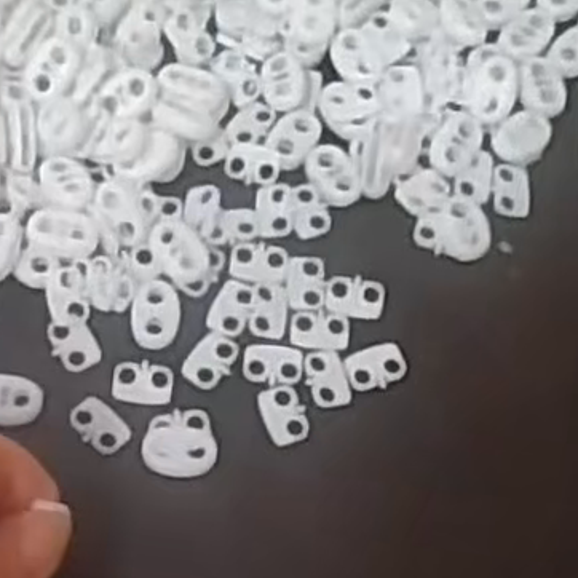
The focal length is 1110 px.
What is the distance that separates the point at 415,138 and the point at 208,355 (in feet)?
0.336

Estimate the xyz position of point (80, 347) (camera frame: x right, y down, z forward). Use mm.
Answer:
(-65, 18, 343)

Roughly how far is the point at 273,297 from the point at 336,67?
0.283 ft

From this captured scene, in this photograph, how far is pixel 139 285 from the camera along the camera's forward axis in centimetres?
34.9

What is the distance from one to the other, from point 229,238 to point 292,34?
76 mm

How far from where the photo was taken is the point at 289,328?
0.353 m

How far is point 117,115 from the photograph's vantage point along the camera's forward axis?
36.0 cm

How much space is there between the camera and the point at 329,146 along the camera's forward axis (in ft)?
1.231

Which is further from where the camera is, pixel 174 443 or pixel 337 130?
pixel 337 130

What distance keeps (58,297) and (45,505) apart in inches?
3.20

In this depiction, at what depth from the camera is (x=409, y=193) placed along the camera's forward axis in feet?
1.213

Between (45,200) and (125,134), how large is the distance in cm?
3.3

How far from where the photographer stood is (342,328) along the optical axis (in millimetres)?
354

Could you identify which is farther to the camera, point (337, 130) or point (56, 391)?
point (337, 130)

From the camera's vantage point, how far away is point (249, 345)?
349mm

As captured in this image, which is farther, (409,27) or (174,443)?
(409,27)

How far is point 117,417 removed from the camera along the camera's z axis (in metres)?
0.335

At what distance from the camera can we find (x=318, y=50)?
0.388 meters

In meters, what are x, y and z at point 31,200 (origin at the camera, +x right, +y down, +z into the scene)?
(-0.082, -0.028, 0.352)

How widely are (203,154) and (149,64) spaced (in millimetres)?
35

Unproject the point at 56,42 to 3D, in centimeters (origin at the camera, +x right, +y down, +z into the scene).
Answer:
(-7.5, -7.9, 36.2)
